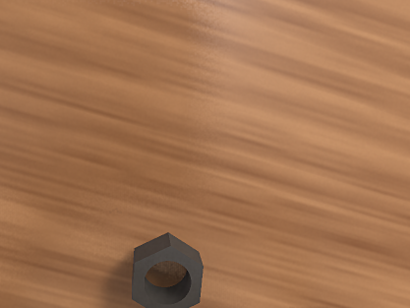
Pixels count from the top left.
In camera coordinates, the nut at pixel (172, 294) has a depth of 11 cm.
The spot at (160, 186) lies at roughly 11 cm from the camera.
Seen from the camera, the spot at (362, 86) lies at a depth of 11 cm.
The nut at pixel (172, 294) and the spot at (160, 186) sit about 2 cm from each other.
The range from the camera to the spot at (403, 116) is 11 cm.
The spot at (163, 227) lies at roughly 11 cm from the camera.
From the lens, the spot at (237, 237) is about 11 cm away.
